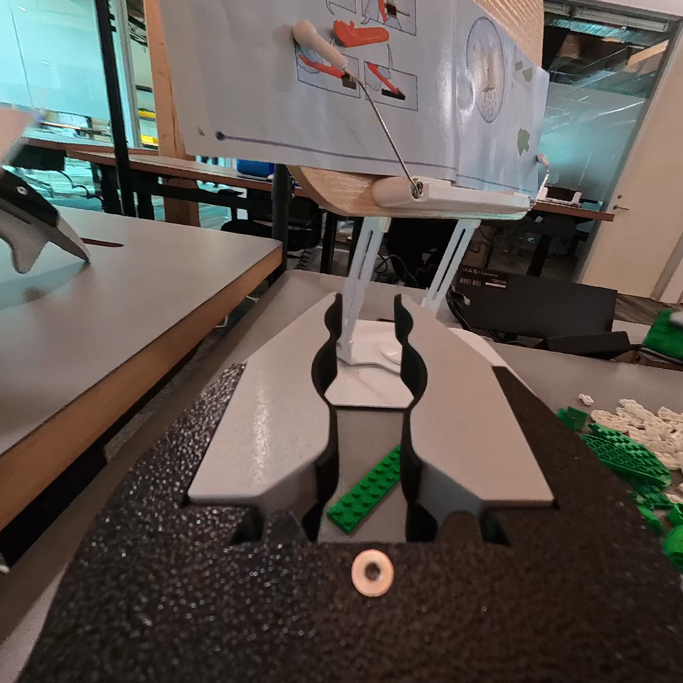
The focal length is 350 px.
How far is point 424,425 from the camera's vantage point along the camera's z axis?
0.252 ft

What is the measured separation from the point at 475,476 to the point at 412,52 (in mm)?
236

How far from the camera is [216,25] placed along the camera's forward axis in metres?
0.140

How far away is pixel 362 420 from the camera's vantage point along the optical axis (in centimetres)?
26.7

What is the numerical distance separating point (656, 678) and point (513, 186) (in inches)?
14.81

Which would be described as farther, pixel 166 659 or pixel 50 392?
pixel 50 392

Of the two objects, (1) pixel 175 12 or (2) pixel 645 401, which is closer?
(1) pixel 175 12

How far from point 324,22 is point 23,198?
26.9 cm

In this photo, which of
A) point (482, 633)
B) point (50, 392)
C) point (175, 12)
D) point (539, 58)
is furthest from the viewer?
point (539, 58)

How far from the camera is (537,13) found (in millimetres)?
314

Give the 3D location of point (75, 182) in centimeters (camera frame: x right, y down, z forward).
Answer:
(-251.2, -152.9, 352.5)

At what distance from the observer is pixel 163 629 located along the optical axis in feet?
0.155

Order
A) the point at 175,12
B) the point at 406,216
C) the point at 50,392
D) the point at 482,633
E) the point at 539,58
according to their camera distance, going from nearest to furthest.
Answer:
the point at 482,633, the point at 175,12, the point at 50,392, the point at 406,216, the point at 539,58

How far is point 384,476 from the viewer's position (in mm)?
217

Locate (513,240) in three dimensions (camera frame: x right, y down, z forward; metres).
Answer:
(1.886, -1.092, 3.575)

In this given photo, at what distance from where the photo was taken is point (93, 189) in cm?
361.2

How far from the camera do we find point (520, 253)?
12.342ft

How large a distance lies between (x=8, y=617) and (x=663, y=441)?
0.419 metres

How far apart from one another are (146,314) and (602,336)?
1.651 ft

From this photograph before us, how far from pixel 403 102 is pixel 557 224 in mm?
1681

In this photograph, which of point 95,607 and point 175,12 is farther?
point 175,12

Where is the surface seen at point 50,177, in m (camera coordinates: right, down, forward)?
(-2.883, -1.661, 3.720)

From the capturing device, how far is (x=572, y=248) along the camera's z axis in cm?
371.3
